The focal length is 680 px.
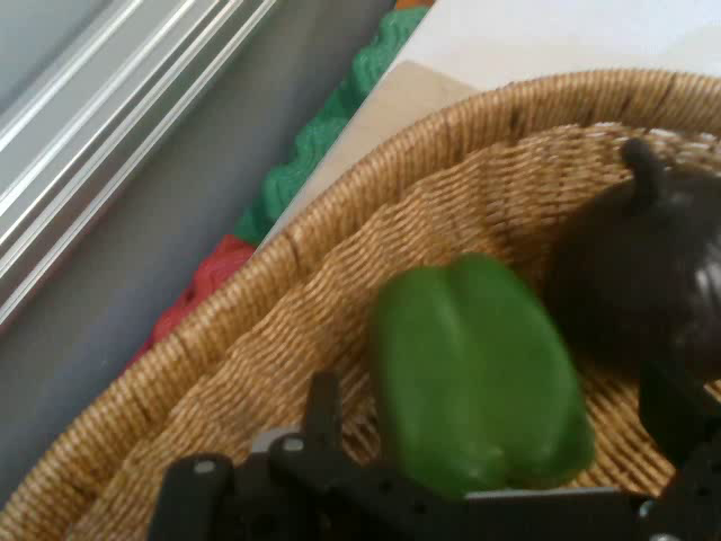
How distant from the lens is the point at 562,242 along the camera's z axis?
25.1 centimetres

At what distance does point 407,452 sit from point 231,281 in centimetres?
7.9

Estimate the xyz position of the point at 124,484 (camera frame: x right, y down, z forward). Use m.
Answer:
(-0.074, 0.067, 0.216)

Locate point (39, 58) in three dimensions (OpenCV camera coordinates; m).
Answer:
(-0.161, -0.106, 0.344)

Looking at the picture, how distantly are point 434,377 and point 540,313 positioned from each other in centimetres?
4.1

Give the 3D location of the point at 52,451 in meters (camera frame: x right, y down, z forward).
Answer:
(-0.088, 0.052, 0.196)

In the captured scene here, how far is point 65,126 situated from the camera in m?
0.329

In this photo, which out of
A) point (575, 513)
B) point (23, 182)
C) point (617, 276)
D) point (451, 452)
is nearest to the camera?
point (575, 513)

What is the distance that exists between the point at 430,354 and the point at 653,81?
13.1 cm

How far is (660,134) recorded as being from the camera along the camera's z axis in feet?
0.845

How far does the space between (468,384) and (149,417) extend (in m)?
0.100

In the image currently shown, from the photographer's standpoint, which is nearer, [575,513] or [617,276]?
[575,513]

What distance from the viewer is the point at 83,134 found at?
335 mm

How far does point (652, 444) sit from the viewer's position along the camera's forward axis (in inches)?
10.09

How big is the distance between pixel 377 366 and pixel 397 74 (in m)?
0.196

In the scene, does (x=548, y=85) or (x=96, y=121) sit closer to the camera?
(x=548, y=85)

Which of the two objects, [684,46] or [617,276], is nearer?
[617,276]

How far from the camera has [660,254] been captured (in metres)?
0.220

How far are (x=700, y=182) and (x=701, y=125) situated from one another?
29 mm

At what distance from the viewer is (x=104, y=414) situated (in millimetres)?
203

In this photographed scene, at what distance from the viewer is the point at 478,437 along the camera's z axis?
0.196 metres

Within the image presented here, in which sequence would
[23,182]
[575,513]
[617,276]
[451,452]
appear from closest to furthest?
[575,513], [451,452], [617,276], [23,182]

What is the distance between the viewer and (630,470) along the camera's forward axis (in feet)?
0.828
